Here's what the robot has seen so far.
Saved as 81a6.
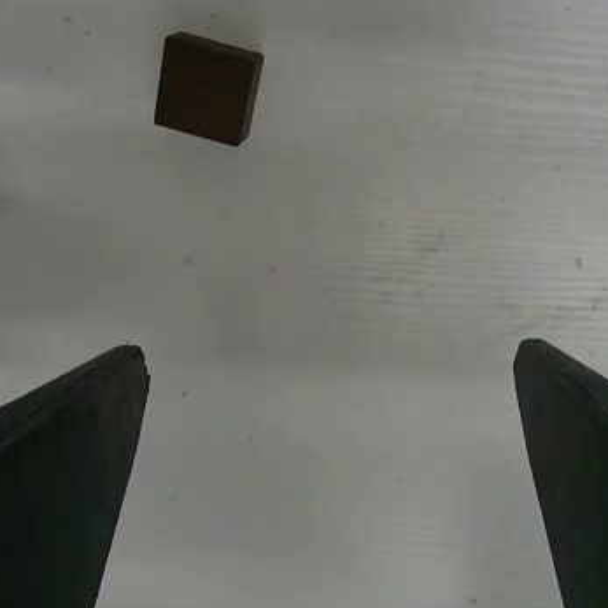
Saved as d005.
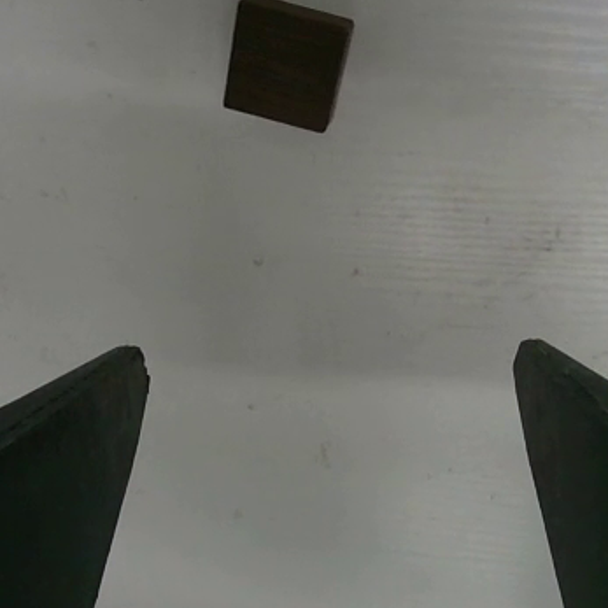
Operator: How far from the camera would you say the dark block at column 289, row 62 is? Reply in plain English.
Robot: The camera is separated from the dark block at column 289, row 62 by 18.4 cm.
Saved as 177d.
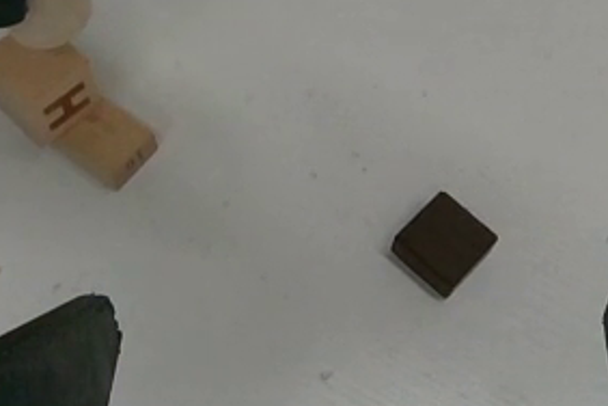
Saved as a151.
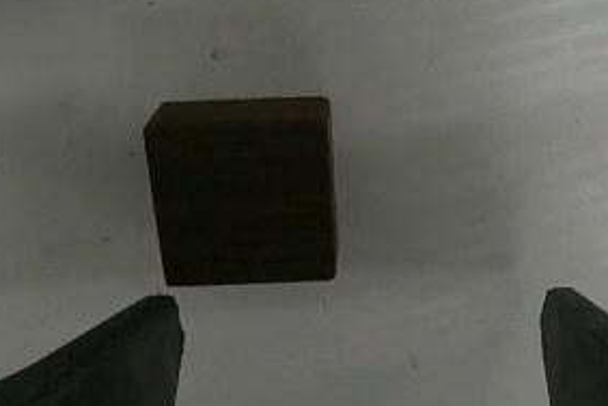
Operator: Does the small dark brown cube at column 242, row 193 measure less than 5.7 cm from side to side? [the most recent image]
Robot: Yes.
